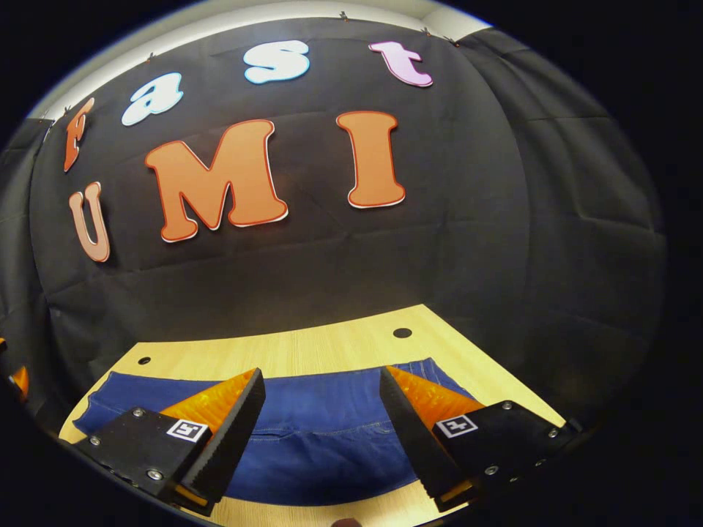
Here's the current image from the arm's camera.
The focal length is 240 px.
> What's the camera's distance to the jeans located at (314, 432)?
29.6 cm
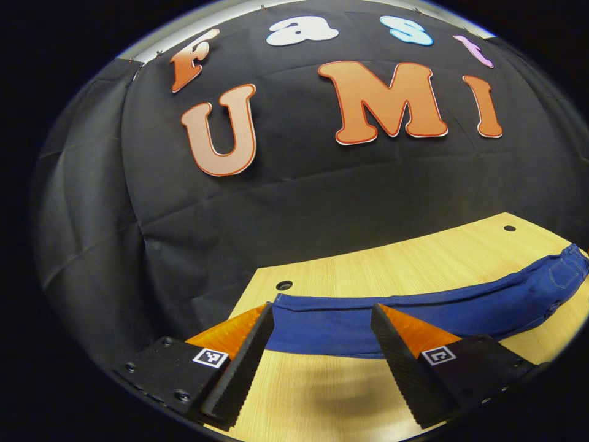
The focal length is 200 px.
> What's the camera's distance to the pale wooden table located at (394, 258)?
54.9 cm
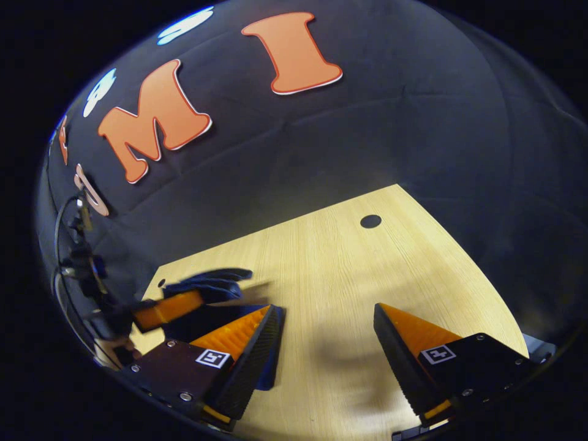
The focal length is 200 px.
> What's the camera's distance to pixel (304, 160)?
49.1 cm
